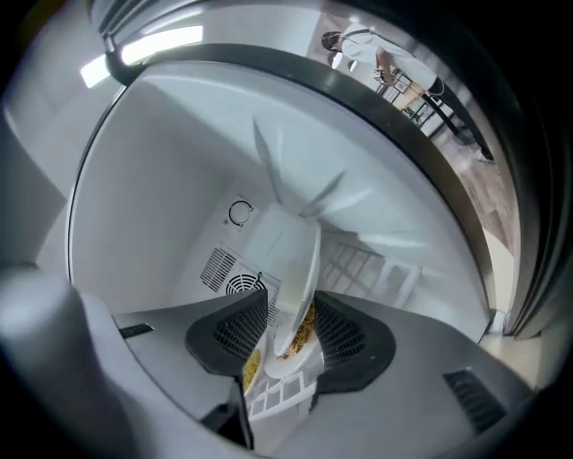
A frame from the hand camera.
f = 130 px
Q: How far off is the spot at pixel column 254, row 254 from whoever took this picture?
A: ~23.9 cm
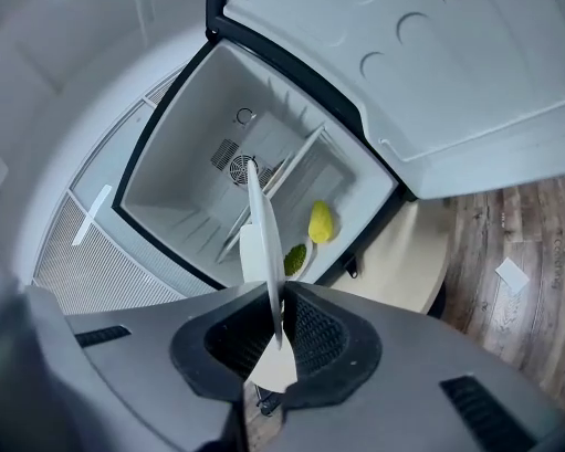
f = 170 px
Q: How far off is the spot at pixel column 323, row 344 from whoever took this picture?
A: ~7.0 cm
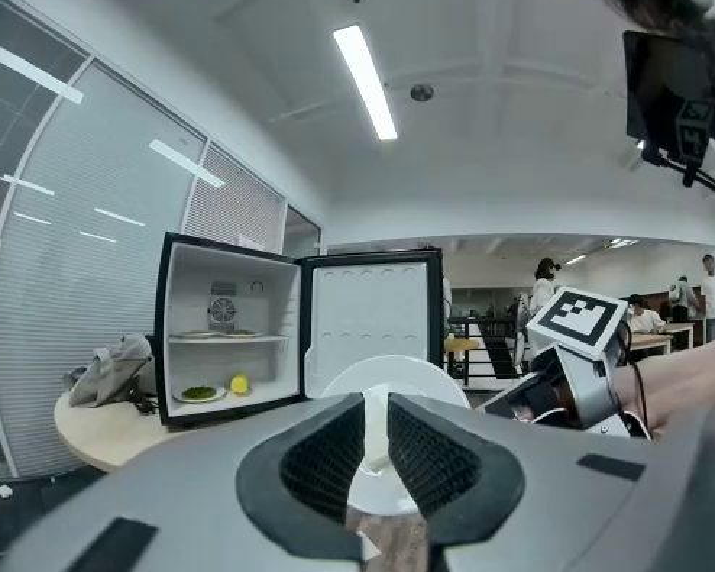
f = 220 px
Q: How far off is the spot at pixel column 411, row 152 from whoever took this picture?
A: ~295.1 cm
